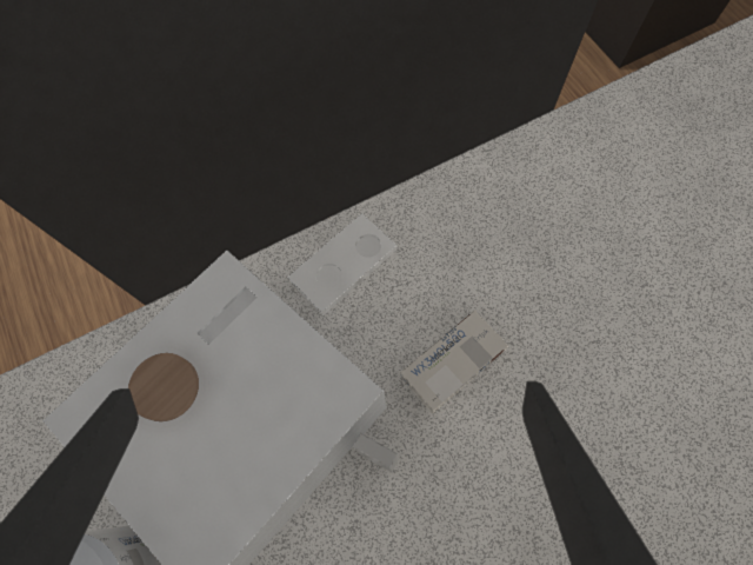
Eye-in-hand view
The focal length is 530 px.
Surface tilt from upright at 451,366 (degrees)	90
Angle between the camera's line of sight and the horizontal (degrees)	68
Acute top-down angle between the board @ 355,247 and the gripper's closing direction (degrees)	43
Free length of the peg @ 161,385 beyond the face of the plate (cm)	0.7
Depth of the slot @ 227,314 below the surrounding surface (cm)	0.3
